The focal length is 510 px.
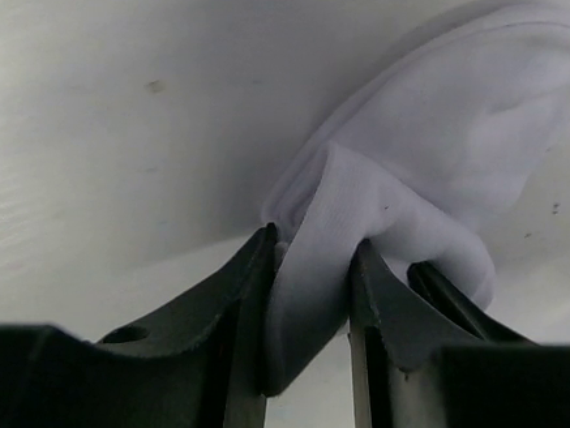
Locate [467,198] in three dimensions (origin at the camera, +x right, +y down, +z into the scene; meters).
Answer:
(0.063, -0.005, 0.171)

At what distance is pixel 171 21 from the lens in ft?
0.371

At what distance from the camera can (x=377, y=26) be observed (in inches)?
5.10

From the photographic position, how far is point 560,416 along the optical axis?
0.098 feet

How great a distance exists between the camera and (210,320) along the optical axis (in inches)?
3.36

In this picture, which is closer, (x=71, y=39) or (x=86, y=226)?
(x=71, y=39)

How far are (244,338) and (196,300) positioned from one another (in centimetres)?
1.1

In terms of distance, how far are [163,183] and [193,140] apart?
14mm

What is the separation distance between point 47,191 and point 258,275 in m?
0.057

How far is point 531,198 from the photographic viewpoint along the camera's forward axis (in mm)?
195

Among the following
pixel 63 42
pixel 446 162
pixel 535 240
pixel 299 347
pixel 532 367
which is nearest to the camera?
pixel 532 367

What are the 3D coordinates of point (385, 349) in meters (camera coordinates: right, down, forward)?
(0.013, 0.018, 0.067)

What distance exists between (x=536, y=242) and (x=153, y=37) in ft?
0.589

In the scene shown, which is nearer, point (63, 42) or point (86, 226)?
point (63, 42)

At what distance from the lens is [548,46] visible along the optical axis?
146 millimetres

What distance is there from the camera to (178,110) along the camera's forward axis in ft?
0.414

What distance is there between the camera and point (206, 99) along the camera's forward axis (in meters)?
0.127

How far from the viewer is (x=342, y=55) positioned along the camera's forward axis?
131 mm

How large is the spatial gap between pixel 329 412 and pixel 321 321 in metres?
0.121

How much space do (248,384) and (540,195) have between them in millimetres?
150

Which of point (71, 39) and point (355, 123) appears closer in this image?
point (71, 39)

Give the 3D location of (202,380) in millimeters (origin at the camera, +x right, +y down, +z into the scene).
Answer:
(-11, 22, 69)

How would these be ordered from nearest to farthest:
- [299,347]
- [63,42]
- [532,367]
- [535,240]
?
[532,367], [63,42], [299,347], [535,240]
